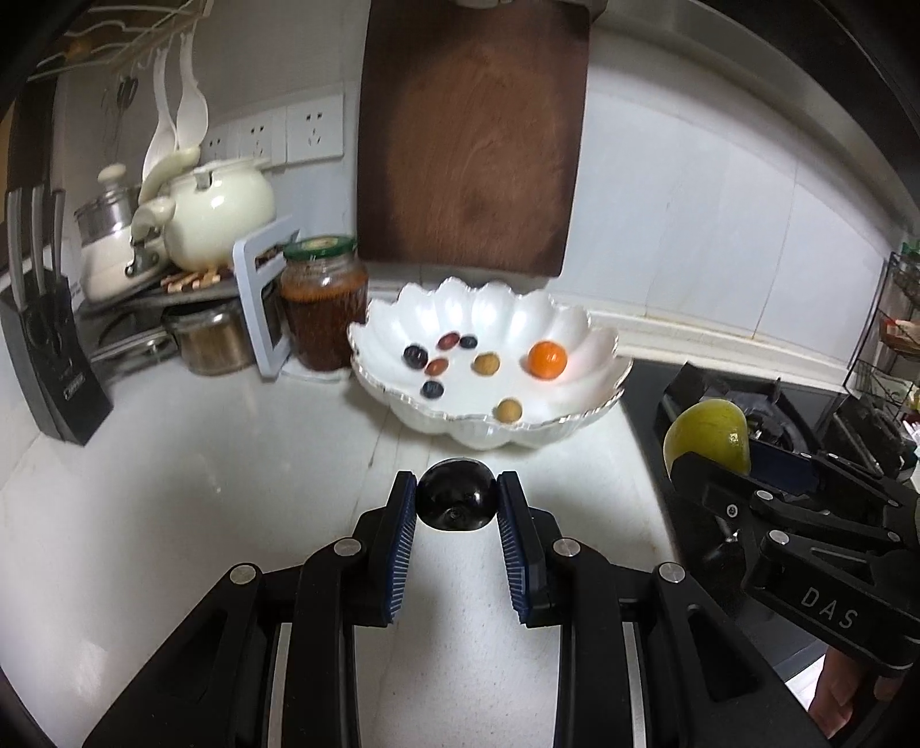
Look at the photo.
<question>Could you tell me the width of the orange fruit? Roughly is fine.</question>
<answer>About 4 cm across.</answer>
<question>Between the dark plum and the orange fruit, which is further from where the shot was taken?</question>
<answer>The orange fruit is the farther one.</answer>
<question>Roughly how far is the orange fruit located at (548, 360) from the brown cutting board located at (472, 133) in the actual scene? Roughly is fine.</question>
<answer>Close to 28 cm.</answer>
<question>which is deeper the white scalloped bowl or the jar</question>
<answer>That's the white scalloped bowl.</answer>
